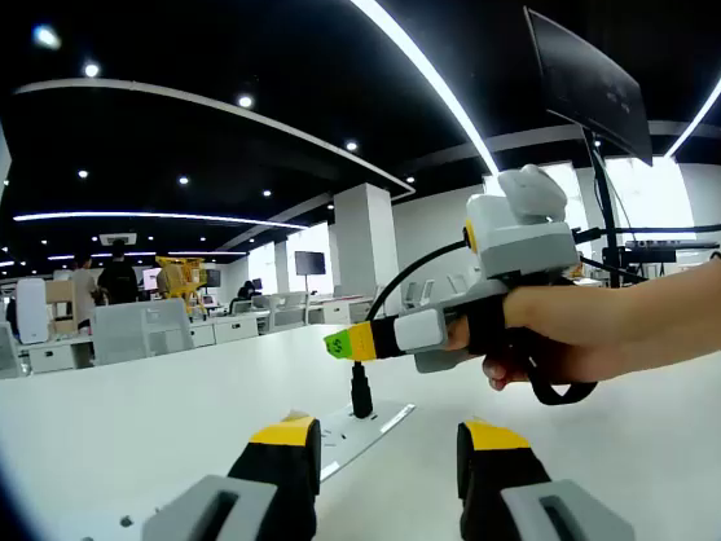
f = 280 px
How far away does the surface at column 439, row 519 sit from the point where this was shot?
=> 3.2 in
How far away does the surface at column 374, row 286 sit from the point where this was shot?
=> 160.3 in
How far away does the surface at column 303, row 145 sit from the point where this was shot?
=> 132.1 in
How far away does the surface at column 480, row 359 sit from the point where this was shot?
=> 12.5 in
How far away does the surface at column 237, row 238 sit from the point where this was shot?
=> 238.4 in
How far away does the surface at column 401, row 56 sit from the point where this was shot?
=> 77.5 in
